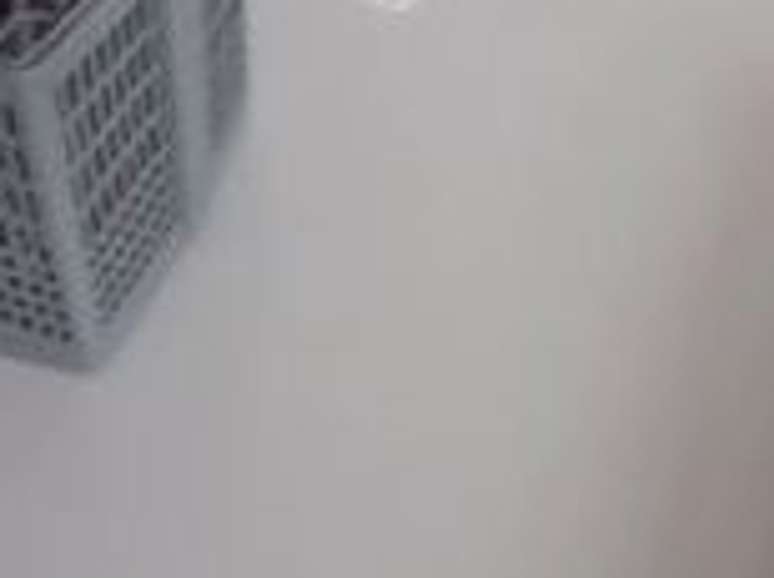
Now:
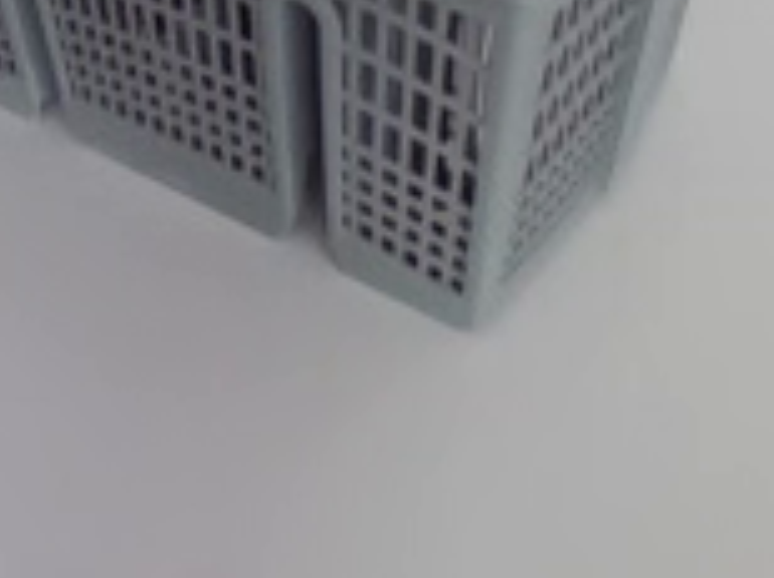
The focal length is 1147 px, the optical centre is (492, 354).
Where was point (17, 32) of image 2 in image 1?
out of view
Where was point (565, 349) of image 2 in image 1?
[179, 370]
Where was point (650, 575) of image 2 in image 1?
[278, 539]
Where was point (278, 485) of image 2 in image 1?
out of view
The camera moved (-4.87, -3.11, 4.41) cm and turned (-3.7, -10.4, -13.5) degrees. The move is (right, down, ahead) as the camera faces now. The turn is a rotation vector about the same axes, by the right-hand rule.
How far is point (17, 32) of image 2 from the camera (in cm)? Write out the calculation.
In image 1: out of view, so can't triangulate
Depth by eye ≈ 29.9 cm
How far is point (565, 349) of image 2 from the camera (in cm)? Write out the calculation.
In image 1: (179, 370)
Lens distortion: too large to triangulate
Depth by eye ≈ 31.0 cm
